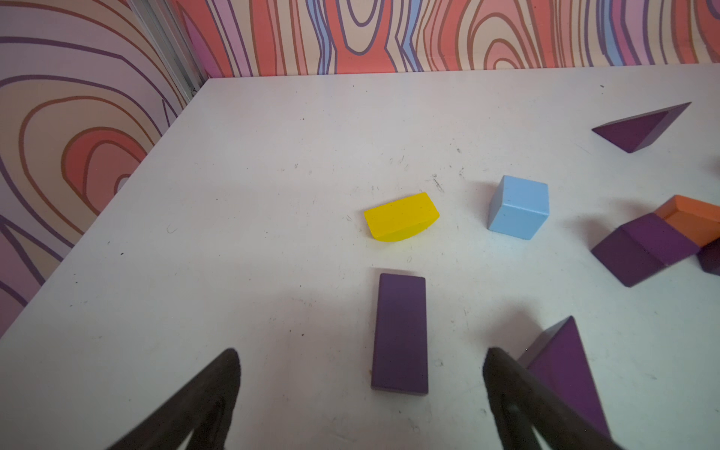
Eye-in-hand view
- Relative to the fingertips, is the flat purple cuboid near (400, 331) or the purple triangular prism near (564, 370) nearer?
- the flat purple cuboid
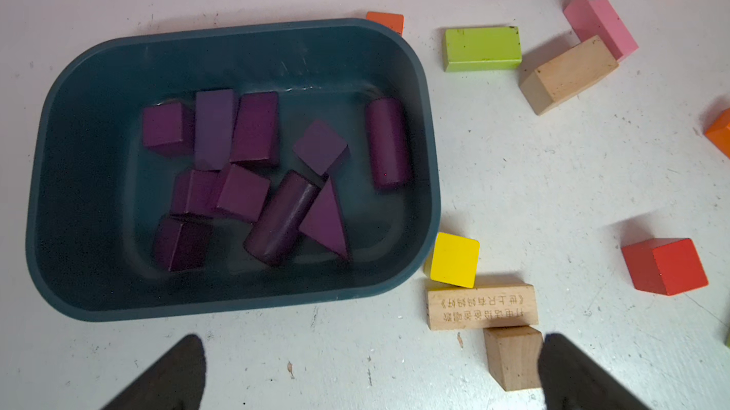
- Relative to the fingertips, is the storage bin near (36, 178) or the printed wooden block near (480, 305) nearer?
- the printed wooden block
